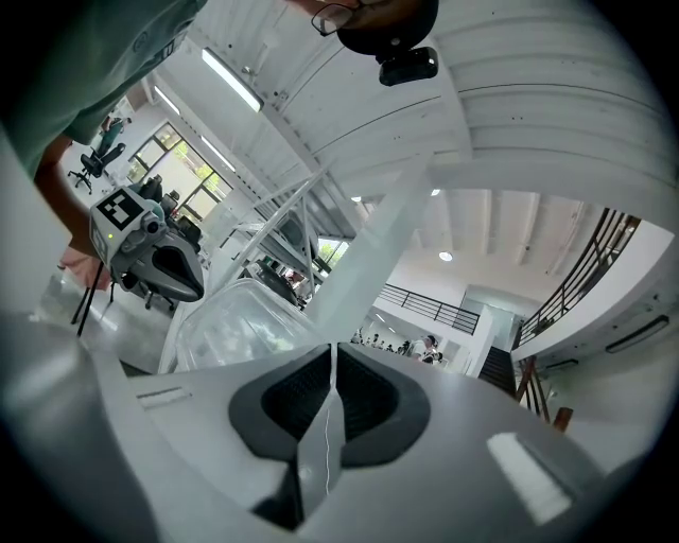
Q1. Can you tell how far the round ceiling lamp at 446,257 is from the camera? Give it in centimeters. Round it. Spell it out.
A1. Six hundred thirty-one centimetres

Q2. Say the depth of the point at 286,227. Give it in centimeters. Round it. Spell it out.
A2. One hundred eleven centimetres

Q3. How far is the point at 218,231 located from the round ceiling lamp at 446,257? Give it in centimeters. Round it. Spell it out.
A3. Nine hundred sixty centimetres

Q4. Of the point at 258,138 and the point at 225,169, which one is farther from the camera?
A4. The point at 225,169

